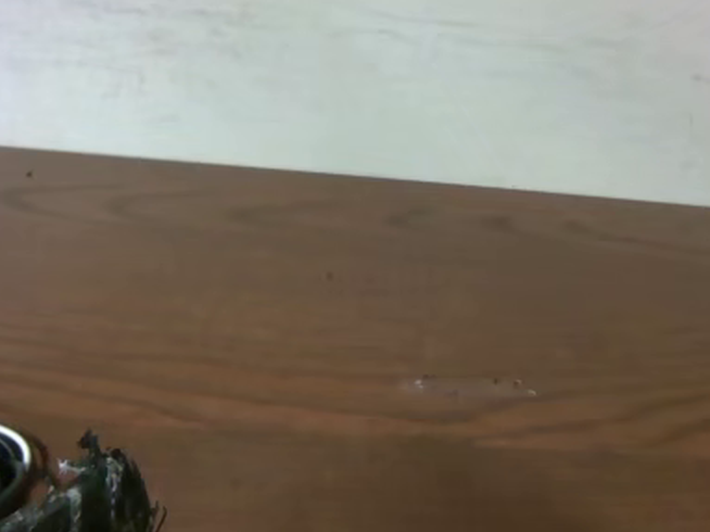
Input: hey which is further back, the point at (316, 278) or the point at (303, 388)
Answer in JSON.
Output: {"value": "point at (316, 278)"}
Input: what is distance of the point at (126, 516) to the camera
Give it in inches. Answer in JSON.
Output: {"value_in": 3.8}
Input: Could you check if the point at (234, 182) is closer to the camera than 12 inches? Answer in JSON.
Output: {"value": false}
